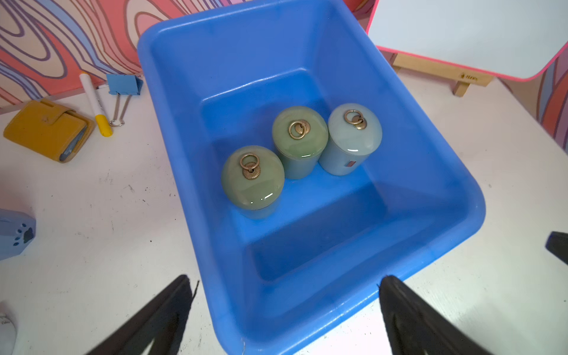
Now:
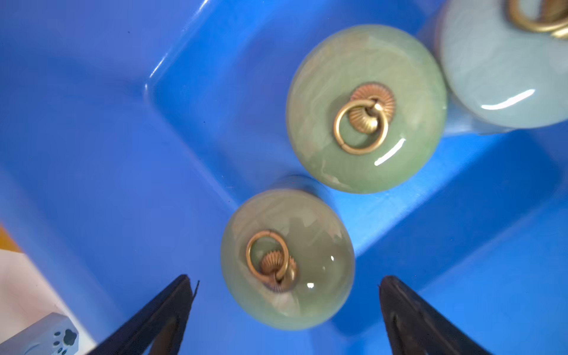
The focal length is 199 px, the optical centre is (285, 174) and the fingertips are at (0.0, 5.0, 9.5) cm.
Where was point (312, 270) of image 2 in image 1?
[266, 176]
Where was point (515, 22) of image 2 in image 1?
[346, 121]
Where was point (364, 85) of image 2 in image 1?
[301, 119]
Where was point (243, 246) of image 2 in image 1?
[239, 158]
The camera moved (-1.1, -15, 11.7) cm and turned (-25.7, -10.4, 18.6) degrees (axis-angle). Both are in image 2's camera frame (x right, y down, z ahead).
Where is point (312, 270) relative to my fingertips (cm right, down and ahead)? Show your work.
In image 1: (266, 176)
Lens distortion: small
With the camera's turn undone = (266, 176) rotated by (25.7, 10.4, -18.6) degrees = (288, 83)
Shift in y = 83 − 270 = -187 px
Pixels from centre = 83 − 174 = -91 px
Depth = (focal length × move down − pixels from centre × move ahead) / shift = (199 × (-15) − (-91) × 11.7) / (-187) = (-2985 − (-1064.7)) / (-187) = -1920.3 / (-187) = 10.3 cm
Right of the camera ≈ 1.4 cm
Down from the camera ≈ 4.7 cm
Offset = (right, down, depth) − fingertips = (1.4, 4.7, 10.3) − (0.0, 5.0, 9.5) = (1.4, -0.3, 0.8) cm
Between the fingers? maybe
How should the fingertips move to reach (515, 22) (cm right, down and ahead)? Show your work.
In image 1: (346, 121)
Lens distortion: small
With the camera's turn undone = (346, 121) rotated by (25.7, 10.4, -18.6) degrees = (368, -40)
Shift in x = 368 − 515 = -147 px
Pixels from centre = 368 − 285 = 83 px
Depth = (focal length × move right − pixels from centre × move ahead) / shift = (199 × (-1.1) − 83 × 11.7) / (-147) = (-218.9 − 971.1) / (-147) = -1190 / (-147) = 8.1 cm
Right of the camera ≈ 9.4 cm
Down from the camera ≈ -5.8 cm
Offset = (right, down, depth) − fingertips = (9.4, -5.8, 8.1) − (0.0, 5.0, 9.5) = (9.4, -10.8, -1.4) cm
Between the fingers? no
